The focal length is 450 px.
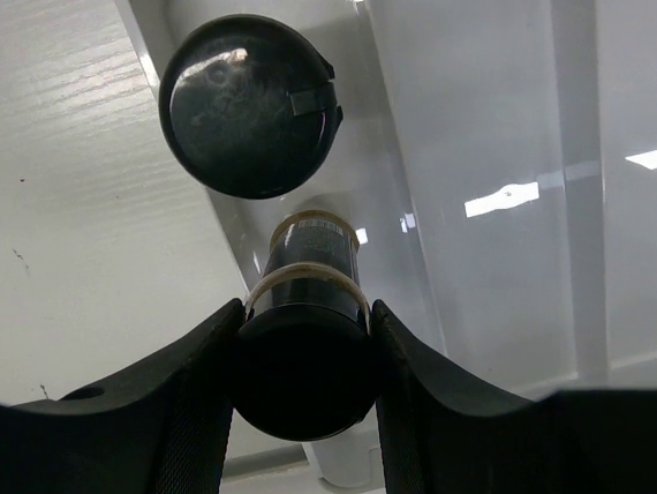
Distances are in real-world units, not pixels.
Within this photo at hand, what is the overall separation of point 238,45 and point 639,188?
218mm

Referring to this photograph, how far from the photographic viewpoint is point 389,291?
0.242m

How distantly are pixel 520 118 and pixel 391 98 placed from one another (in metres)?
0.061

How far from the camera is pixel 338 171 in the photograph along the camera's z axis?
216mm

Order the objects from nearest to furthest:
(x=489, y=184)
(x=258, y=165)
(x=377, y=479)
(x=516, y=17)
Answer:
(x=258, y=165), (x=516, y=17), (x=489, y=184), (x=377, y=479)

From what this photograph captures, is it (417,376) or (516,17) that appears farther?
(516,17)

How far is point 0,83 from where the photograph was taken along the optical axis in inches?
7.76

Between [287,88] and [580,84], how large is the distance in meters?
0.167

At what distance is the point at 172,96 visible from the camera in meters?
0.099

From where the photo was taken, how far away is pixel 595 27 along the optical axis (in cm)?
19.6

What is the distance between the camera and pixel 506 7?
0.192 meters

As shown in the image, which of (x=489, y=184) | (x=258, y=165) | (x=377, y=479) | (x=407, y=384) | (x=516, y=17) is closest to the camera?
(x=407, y=384)

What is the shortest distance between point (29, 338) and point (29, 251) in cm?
5.5

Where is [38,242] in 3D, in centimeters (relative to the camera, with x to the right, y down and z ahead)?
(-14.8, -0.2, 22.7)

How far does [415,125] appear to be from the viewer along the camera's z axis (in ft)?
0.686

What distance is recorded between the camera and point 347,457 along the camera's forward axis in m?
0.268

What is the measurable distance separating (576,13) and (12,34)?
24.0cm

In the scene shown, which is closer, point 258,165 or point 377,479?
point 258,165

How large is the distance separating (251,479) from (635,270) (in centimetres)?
26.3

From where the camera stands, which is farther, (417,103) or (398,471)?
(417,103)

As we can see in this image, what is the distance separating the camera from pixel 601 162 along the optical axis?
220 millimetres

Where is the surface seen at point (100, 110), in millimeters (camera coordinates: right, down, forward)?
(-103, -62, 203)

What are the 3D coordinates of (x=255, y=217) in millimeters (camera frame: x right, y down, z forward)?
(-36, -14, 224)
